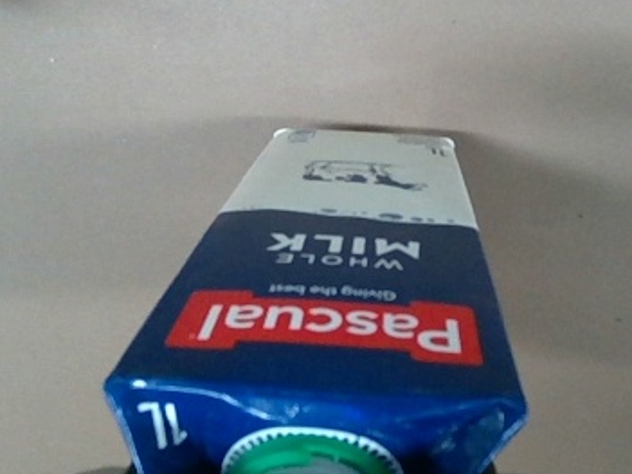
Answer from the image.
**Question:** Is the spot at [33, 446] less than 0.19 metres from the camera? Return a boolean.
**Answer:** false

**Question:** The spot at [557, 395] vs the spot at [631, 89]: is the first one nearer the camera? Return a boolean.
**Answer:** false

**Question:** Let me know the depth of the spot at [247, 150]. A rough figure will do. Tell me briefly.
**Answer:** About 0.34 metres.

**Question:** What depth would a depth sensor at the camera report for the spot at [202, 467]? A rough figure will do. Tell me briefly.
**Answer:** Maybe 0.12 metres.

